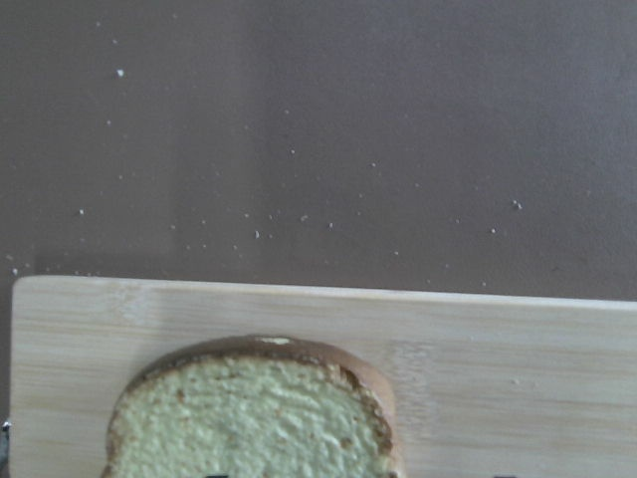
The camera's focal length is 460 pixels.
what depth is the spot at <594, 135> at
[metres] ~0.182m.
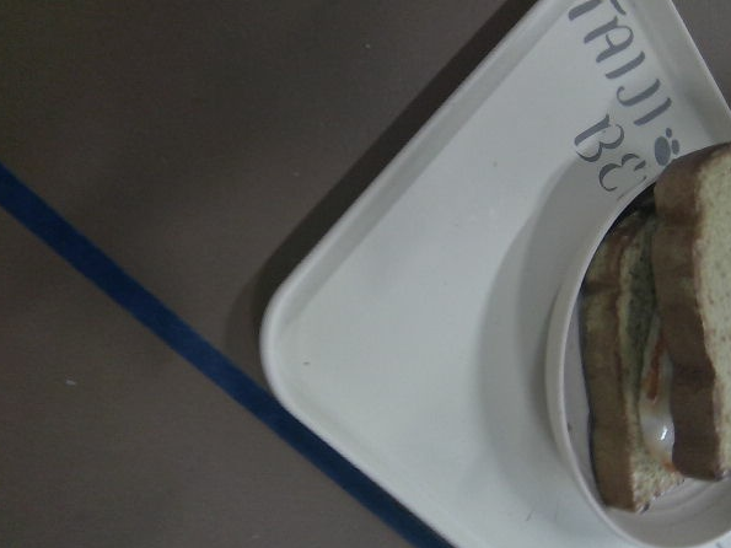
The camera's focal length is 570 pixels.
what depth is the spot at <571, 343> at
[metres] ~0.272m.
